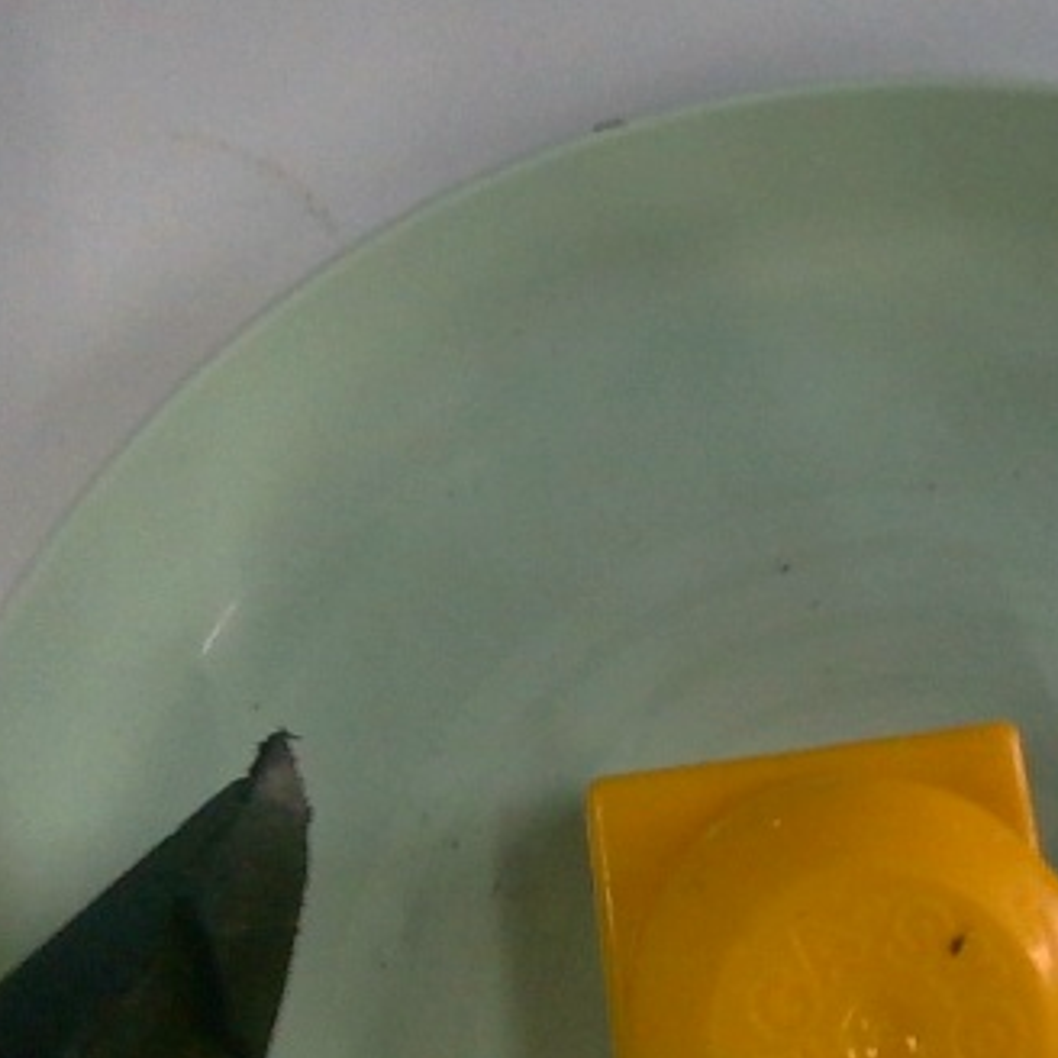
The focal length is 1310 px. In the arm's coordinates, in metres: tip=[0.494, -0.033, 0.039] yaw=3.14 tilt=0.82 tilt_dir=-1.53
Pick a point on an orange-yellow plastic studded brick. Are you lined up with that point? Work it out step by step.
Orange-yellow plastic studded brick: pixel (856, 1020)
Going straight down, the gripper lands at: (798, 826)
Gap right in the picture ~ 0.003 m
Gap up in the picture ~ -0.013 m
Picture right, in the arm's axes = (cos(yaw), sin(yaw)) = (cos(3.14), sin(3.14)) = (-1.000, 0.002)
Picture up, in the arm's axes = (-sin(yaw), cos(yaw)) = (-0.002, -1.000)
Move = gap right * picture right + gap up * picture up = 0.003 * (-1.000, 0.002) + (-0.013) * (-0.002, -1.000) = (-0.003, 0.013) m
New position = tip + move = (0.494, -0.033) + (-0.003, 0.013) = (0.491, -0.020) m
Distance to move = sqrt((-0.003)**2 + 0.013**2) = 0.013 m
Lined up (within 0.02 m)? 0.013 < 0.02, so yes
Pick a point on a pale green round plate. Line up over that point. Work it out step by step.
Pale green round plate: pixel (914, 446)
Going straight down, the gripper lands at: (798, 826)
Gap right in the picture ~ 0.014 m
Gap up in the picture ~ 0.038 m
Picture right, in the arm's axes = (cos(yaw), sin(yaw)) = (cos(3.14), sin(3.14)) = (-1.000, 0.002)
Picture up, in the arm's axes = (-sin(yaw), cos(yaw)) = (-0.002, -1.000)
Move = gap right * picture right + gap up * picture up = 0.014 * (-1.000, 0.002) + 0.038 * (-0.002, -1.000) = (-0.014, -0.038) m
New position = tip + move = (0.494, -0.033) + (-0.014, -0.038) = (0.480, -0.071) m
Distance to move = sqrt((-0.014)**2 + (-0.038)**2) = 0.040 m
Already lined up (within 0.02 m)? 0.040 >= 0.02, so no
